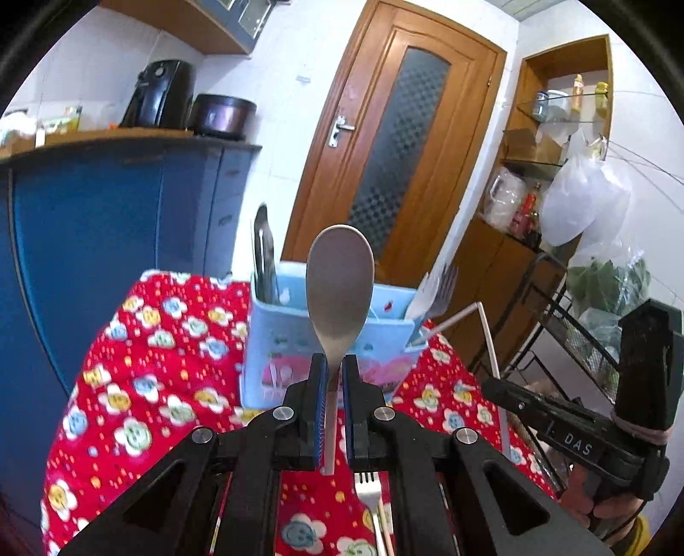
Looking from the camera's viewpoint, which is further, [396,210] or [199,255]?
[396,210]

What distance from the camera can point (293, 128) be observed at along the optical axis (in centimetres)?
117.4

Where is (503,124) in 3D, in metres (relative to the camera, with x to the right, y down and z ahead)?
(0.926, -0.938, 1.024)

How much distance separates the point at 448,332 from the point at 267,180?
1227 millimetres

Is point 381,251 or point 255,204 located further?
point 381,251

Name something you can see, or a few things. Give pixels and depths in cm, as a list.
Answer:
- red cloth (141, 341): 26.8 cm
- spoon (340, 282): 11.5 cm
- white fork (371, 492): 19.9 cm
- blue box (278, 338): 20.7 cm

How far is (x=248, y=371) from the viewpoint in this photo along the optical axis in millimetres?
230

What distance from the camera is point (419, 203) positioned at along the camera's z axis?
1355 millimetres

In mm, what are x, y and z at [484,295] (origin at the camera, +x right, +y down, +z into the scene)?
(635, 11, 1010)

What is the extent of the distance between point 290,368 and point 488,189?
4.344 ft

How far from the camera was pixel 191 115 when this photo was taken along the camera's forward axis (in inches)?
33.57

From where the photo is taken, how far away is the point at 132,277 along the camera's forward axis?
0.57m

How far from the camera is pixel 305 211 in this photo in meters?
1.38

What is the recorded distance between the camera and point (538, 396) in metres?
0.14

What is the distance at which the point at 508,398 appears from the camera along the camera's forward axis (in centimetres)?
15.5

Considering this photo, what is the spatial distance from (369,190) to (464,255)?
0.61m

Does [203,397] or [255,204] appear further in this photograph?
[255,204]

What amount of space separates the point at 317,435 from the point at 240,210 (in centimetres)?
148.3
